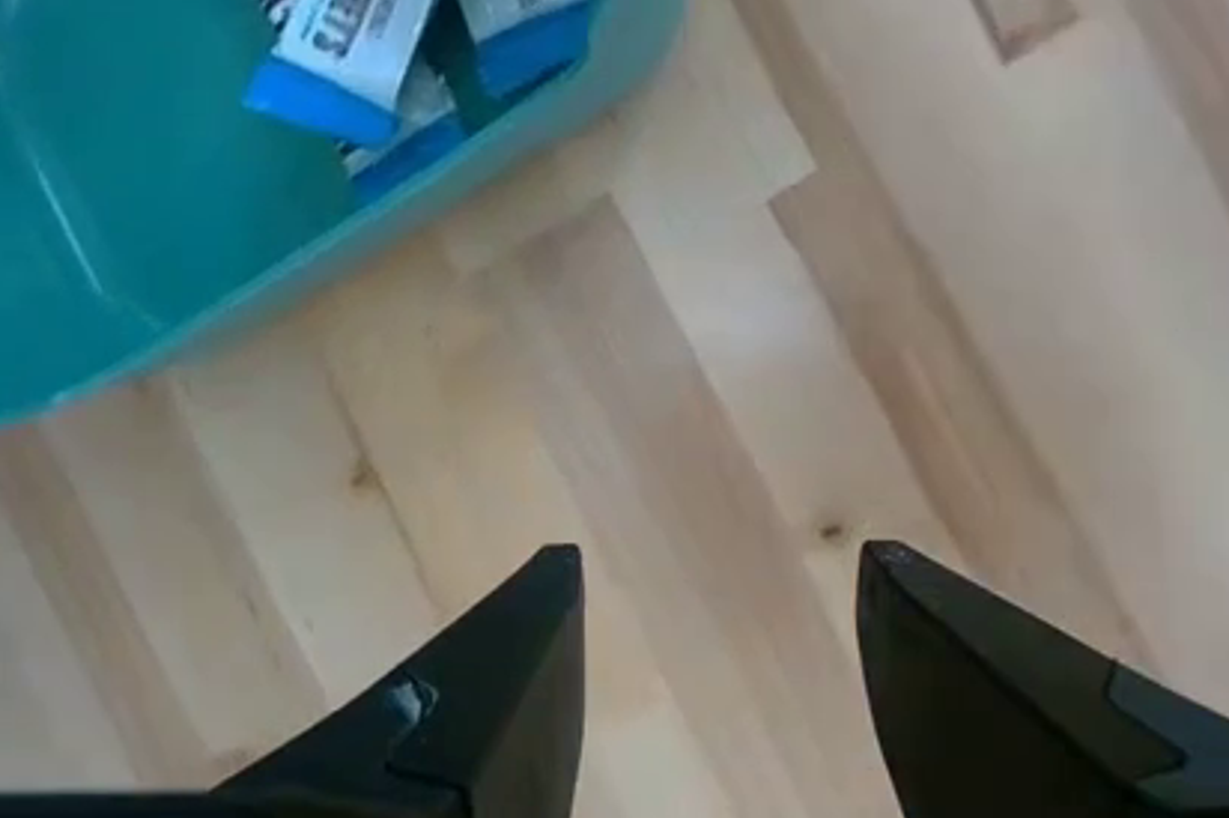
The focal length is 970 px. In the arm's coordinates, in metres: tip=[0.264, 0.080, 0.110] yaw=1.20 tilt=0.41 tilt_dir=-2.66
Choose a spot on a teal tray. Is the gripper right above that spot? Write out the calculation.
Teal tray: pixel (7, 46)
Spot straight below the gripper: (865, 465)
Offset right in the picture ~ -0.222 m
Offset up in the picture ~ 0.106 m
Picture right, in the arm's axes = (cos(yaw), sin(yaw)) = (cos(1.20), sin(1.20)) = (0.362, 0.932)
Picture up, in the arm's axes = (-sin(yaw), cos(yaw)) = (-0.932, 0.362)
Move = offset right * picture right + offset up * picture up = -0.222 * (0.362, 0.932) + 0.106 * (-0.932, 0.362) = (-0.179, -0.169) m
New position = tip + move = (0.264, 0.080) + (-0.179, -0.169) = (0.085, -0.089) m
Length of the move = sqrt((-0.179)**2 + (-0.169)**2) = 0.246 m
Lined up (within 0.02 m)? 0.246 >= 0.02, so no
